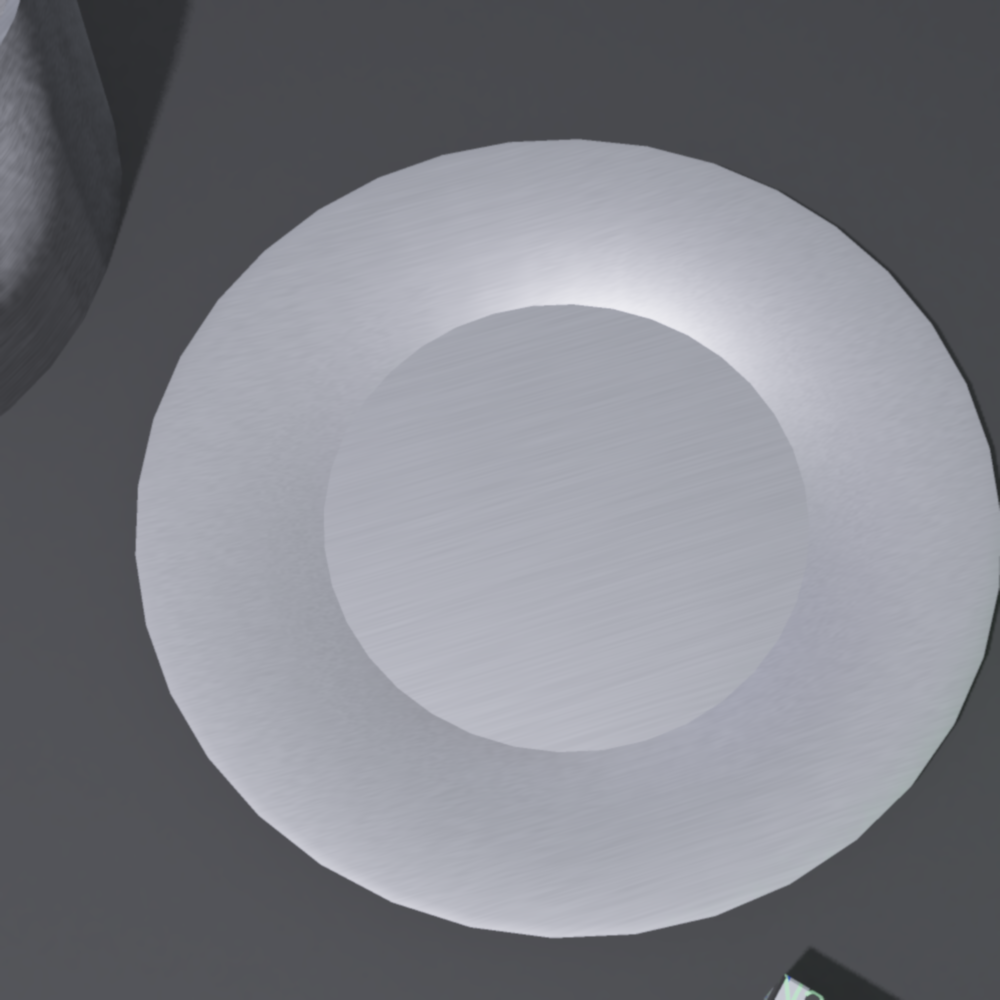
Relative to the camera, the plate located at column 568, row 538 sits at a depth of 488 millimetres.
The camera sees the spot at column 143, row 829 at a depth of 462 millimetres.
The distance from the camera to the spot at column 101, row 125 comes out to 509 millimetres.
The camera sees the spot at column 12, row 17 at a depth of 421 millimetres.
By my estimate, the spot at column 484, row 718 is 468 millimetres from the camera.
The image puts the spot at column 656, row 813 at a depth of 452 millimetres.
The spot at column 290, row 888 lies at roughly 456 millimetres from the camera.
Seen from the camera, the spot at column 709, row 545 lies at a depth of 487 millimetres.
